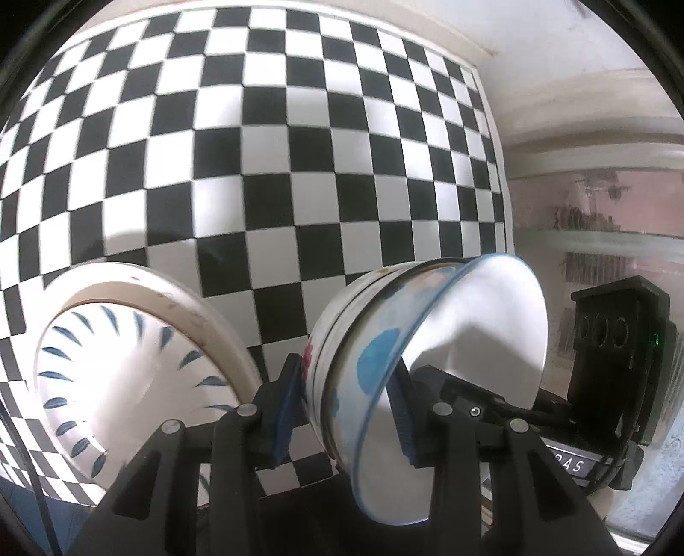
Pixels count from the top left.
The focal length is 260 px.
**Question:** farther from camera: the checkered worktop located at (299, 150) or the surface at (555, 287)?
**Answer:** the surface at (555, 287)

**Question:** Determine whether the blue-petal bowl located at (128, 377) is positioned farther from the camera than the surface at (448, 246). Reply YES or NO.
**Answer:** NO

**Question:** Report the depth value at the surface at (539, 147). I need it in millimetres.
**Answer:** 276 mm

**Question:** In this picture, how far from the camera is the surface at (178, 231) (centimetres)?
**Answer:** 15.1 cm

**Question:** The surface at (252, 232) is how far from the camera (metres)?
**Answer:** 0.174 m

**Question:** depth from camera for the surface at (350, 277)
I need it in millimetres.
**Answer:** 210 mm

